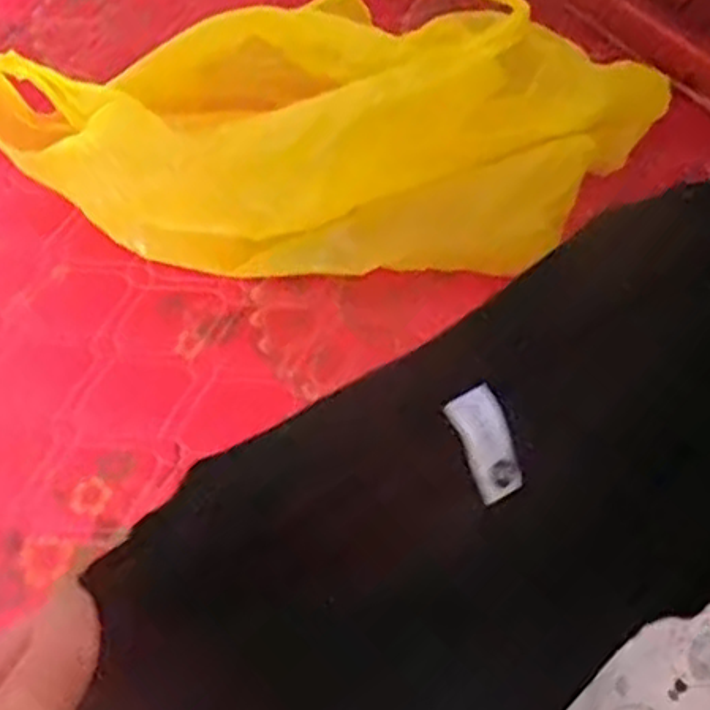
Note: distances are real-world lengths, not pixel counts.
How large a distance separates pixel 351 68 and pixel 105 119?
28.5cm

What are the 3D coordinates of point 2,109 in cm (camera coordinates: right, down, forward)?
(-40.0, -27.8, 106.6)

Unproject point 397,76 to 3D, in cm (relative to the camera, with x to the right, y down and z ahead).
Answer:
(4.6, -29.8, 101.9)

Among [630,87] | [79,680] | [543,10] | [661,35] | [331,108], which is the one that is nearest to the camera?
[79,680]

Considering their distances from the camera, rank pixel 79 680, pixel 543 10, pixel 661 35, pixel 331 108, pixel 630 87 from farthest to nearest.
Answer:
pixel 543 10 > pixel 661 35 > pixel 630 87 > pixel 331 108 > pixel 79 680

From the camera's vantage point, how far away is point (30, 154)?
1065 millimetres

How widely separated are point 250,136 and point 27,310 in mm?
315

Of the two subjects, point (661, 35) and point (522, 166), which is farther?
point (661, 35)

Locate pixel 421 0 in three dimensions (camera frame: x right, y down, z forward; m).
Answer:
(0.073, -0.392, 1.053)

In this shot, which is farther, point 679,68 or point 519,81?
point 679,68

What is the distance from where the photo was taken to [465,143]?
104.8 cm

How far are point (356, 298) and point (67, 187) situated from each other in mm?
346

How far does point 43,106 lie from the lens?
1038mm

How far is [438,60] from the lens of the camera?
40.32 inches

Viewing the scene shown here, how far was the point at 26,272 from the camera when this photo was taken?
3.483 feet

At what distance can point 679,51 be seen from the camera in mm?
1294

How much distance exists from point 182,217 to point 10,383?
0.260 metres

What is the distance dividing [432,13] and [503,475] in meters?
0.837

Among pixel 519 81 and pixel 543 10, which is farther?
pixel 543 10

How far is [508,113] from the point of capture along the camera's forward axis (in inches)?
40.98

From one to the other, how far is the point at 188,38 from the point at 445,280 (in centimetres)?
41.5

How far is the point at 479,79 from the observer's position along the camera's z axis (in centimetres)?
103.1

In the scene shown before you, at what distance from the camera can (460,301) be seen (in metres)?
1.034
